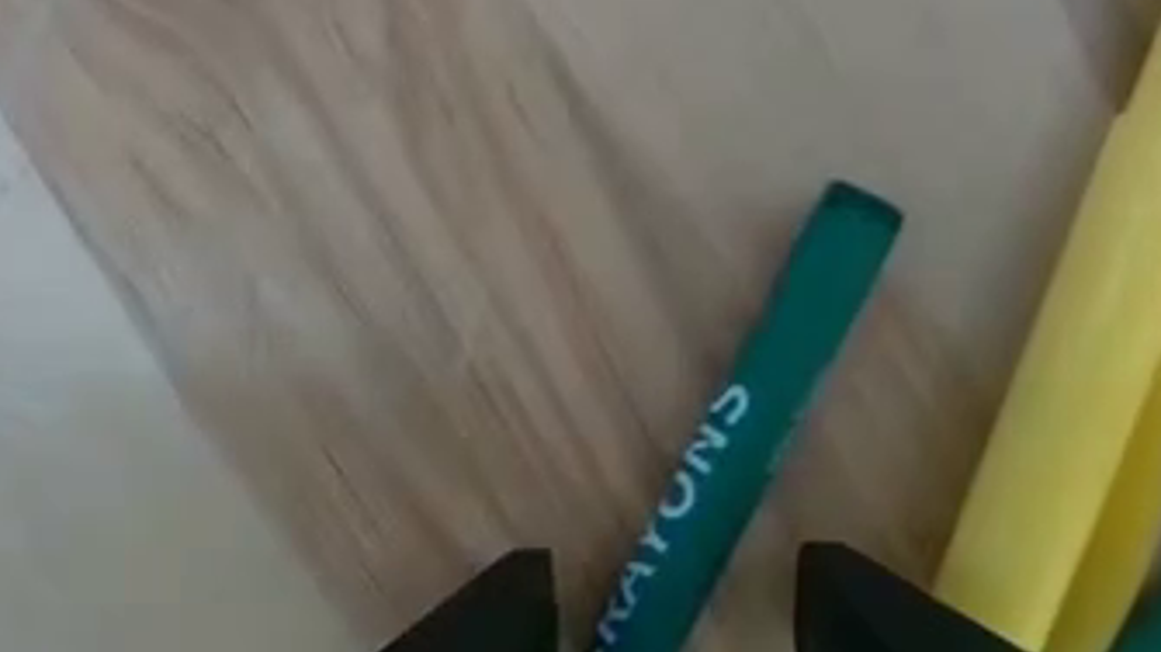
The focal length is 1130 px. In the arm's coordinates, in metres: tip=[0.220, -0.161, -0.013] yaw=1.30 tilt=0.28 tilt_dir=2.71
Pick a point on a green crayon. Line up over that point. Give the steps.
Green crayon: pixel (715, 515)
Spot straight below the gripper: (679, 602)
Offset right in the picture ≈ 0.002 m
Offset up in the picture ≈ 0.010 m
Picture right, in the arm's axes = (cos(yaw), sin(yaw)) = (cos(1.30), sin(1.30)) = (0.267, 0.964)
Picture up, in the arm's axes = (-sin(yaw), cos(yaw)) = (-0.964, 0.267)
Move = offset right * picture right + offset up * picture up = 0.002 * (0.267, 0.964) + 0.010 * (-0.964, 0.267) = (-0.009, 0.005) m
Goal = tip + move = (0.220, -0.161) + (-0.009, 0.005) = (0.211, -0.156) m
Distance to move = sqrt((-0.009)^2 + 0.005^2) = 0.010 m
Lined up already (within 0.02 m)? 0.010 < 0.02, so yes
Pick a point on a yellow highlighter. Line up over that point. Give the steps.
Yellow highlighter: pixel (1159, 227)
Spot straight below the gripper: (679, 602)
Offset right in the picture ≈ 0.040 m
Offset up in the picture ≈ 0.035 m
Picture right, in the arm's axes = (cos(yaw), sin(yaw)) = (cos(1.30), sin(1.30)) = (0.267, 0.964)
Picture up, in the arm's axes = (-sin(yaw), cos(yaw)) = (-0.964, 0.267)
Move = offset right * picture right + offset up * picture up = 0.040 * (0.267, 0.964) + 0.035 * (-0.964, 0.267) = (-0.023, 0.048) m
Goal = tip + move = (0.220, -0.161) + (-0.023, 0.048) = (0.197, -0.113) m
Distance to move = sqrt((-0.023)^2 + 0.048^2) = 0.053 m
Lined up already (within 0.02 m)? 0.053 >= 0.02, so no
